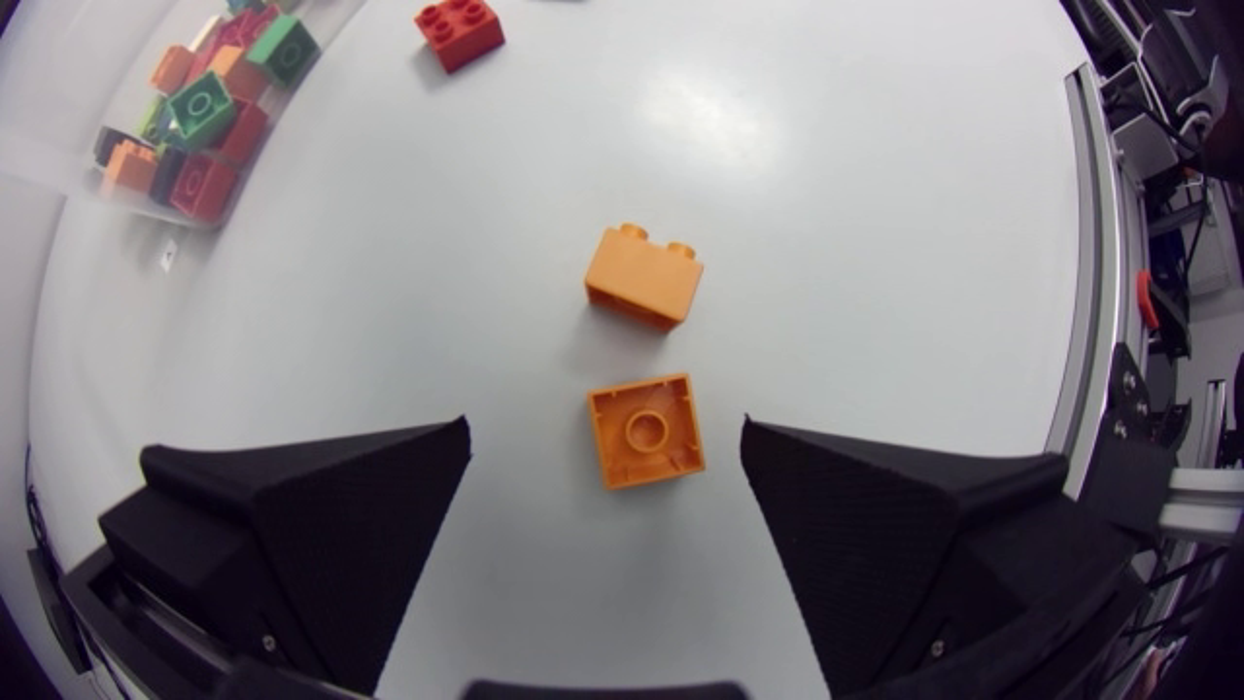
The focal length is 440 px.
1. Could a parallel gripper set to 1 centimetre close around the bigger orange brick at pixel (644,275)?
No
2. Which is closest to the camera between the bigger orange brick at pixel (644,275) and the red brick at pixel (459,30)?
The bigger orange brick
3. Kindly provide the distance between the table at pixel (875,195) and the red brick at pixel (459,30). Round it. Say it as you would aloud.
Twenty centimetres
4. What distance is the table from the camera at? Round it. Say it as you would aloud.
Sixteen centimetres
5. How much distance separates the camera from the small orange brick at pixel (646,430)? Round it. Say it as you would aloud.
Fourteen centimetres
